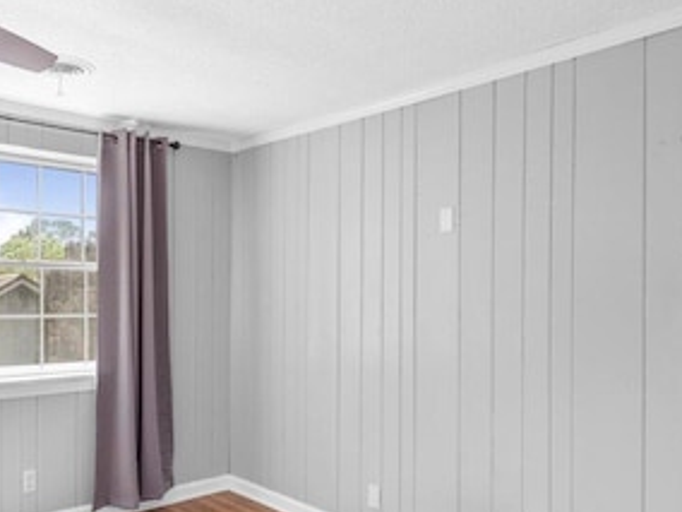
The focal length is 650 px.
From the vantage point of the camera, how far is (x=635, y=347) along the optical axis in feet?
9.07

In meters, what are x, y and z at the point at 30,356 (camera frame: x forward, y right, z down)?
(3.47, -1.82, 0.59)

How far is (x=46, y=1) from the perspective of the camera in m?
2.20

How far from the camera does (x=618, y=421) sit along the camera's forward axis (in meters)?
2.78

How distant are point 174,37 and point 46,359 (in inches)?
81.1

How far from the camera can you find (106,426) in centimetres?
358

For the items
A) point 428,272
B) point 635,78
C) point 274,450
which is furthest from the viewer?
point 274,450

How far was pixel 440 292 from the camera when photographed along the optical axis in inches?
132

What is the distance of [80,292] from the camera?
3.74 meters

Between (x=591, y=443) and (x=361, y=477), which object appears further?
(x=361, y=477)

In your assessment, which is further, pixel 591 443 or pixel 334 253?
pixel 334 253

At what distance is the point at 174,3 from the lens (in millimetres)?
2316

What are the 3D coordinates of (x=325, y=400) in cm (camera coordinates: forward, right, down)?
(384, -12, 87)

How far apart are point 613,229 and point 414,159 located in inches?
40.8

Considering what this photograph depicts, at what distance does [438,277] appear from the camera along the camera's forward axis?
3.36 meters

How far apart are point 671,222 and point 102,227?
2.77 meters

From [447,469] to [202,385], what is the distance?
1743mm

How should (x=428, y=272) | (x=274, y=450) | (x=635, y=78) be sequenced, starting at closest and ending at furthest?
1. (x=635, y=78)
2. (x=428, y=272)
3. (x=274, y=450)

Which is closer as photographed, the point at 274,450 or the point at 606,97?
the point at 606,97

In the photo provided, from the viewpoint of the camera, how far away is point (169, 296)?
404cm

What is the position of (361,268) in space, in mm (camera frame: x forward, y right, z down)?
(3716, 82, 81)

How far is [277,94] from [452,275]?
129 centimetres

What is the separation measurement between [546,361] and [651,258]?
1.90ft
